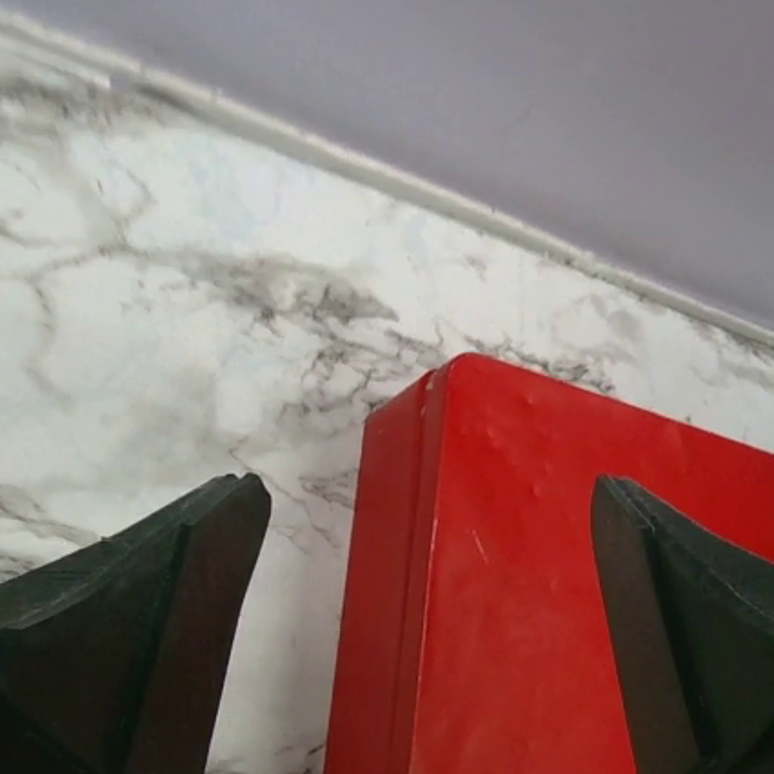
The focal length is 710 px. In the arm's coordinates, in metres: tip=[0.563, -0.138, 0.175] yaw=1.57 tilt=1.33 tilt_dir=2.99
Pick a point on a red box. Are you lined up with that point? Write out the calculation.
Red box: pixel (478, 722)
Going straight down, the gripper lands at: (222, 596)
Offset right in the picture: about 0.071 m
Offset up in the picture: about -0.044 m
Picture right, in the arm's axes = (cos(yaw), sin(yaw)) = (cos(1.57), sin(1.57)) = (0.001, 1.000)
Picture up, in the arm's axes = (-sin(yaw), cos(yaw)) = (-1.000, 0.001)
Move = offset right * picture right + offset up * picture up = 0.071 * (0.001, 1.000) + (-0.044) * (-1.000, 0.001) = (0.044, 0.071) m
Goal = tip + move = (0.563, -0.138) + (0.044, 0.071) = (0.607, -0.067) m
Distance to move = sqrt(0.044^2 + 0.071^2) = 0.084 m
Lined up (within 0.02 m)? 0.084 >= 0.02, so no
